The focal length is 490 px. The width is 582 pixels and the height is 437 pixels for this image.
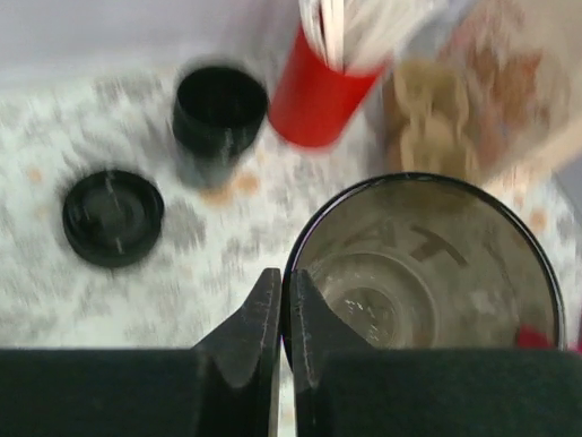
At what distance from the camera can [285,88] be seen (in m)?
0.566

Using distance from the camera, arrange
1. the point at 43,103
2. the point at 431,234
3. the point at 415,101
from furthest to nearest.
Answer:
the point at 415,101
the point at 43,103
the point at 431,234

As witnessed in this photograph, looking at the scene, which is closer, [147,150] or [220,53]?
[147,150]

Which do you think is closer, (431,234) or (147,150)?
(431,234)

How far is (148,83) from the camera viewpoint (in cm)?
60.2

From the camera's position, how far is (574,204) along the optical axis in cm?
72.8

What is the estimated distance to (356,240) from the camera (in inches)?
7.29

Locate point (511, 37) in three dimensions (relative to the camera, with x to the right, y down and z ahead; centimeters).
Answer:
(26.2, -21.5, 56.9)

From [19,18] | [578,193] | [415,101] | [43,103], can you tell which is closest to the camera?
[19,18]

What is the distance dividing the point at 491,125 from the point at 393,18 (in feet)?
0.721

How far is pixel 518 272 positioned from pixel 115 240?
0.377 m

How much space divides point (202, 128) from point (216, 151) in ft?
0.119

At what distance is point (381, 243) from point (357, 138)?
1.600ft

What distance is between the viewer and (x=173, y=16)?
584 mm

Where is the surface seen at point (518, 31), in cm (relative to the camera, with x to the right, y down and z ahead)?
(26.6, -21.9, 55.8)

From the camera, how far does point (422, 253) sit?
186 millimetres

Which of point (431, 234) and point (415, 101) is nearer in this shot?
point (431, 234)

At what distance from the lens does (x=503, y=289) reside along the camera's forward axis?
167 mm

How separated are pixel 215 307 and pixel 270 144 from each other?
0.723 feet

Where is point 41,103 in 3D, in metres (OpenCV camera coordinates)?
(-0.284, -0.131, 0.551)

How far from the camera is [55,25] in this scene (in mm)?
527

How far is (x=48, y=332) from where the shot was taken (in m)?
0.458

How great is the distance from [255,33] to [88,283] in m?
0.404
